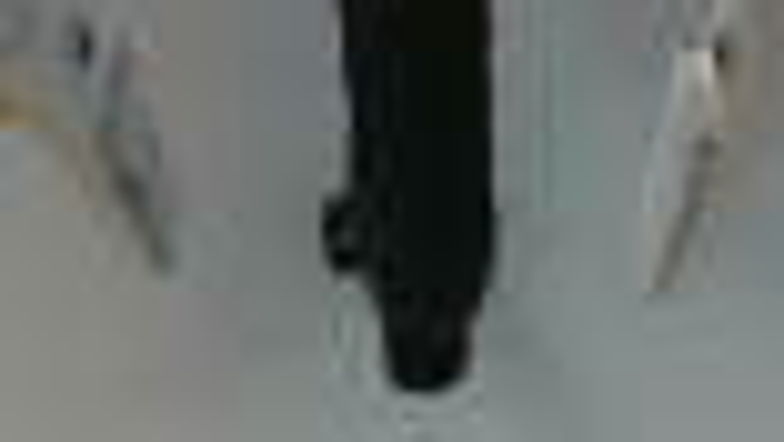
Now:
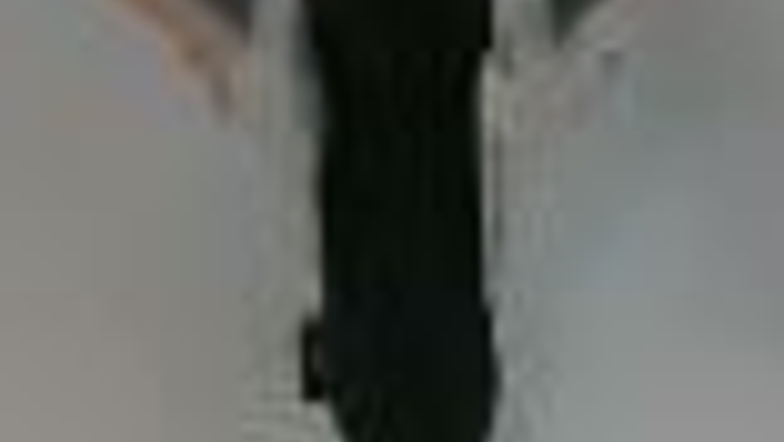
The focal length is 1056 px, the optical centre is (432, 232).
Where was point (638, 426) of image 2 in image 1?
[621, 290]
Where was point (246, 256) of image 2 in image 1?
[274, 135]
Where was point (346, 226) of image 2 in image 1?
[363, 74]
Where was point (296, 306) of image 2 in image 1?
[319, 181]
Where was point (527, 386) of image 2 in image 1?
[523, 254]
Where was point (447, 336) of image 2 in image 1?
[448, 170]
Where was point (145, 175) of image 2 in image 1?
[187, 62]
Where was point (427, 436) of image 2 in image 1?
[432, 259]
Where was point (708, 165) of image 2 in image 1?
[678, 47]
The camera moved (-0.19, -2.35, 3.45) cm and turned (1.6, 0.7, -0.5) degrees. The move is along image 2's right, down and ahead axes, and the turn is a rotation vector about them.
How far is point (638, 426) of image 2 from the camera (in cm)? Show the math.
Match in image 1: (621, 290)
Lens distortion: small
Without the rotation = (621, 290) rotated by (-1.6, -0.7, 0.5) degrees = (607, 321)
Parallax in y = 321 − 426 = -105 px
Pixels from centre = 321 − 232 = 89 px
Depth = (focal length × move down − pixels from centre × move ahead) / parallax = (1056 × (-2.35) − 89 × 3.45) / (-105) = (-2481.6 − 307.05) / (-105) = -2788.65 / (-105) = 26.6 cm
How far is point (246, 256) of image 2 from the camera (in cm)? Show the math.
Match in image 1: (274, 135)
Lens distortion: small
Without the rotation = (274, 135) rotated by (-1.6, -0.7, 0.5) degrees = (262, 163)
Parallax in y = 163 − 256 = -93 px
Pixels from centre = 163 − 232 = -69 px
Depth = (focal length × move down − pixels from centre × move ahead) / parallax = (1056 × (-2.35) − (-69) × 3.45) / (-93) = (-2481.6 − (-238.05)) / (-93) = -2243.55 / (-93) = 24.1 cm
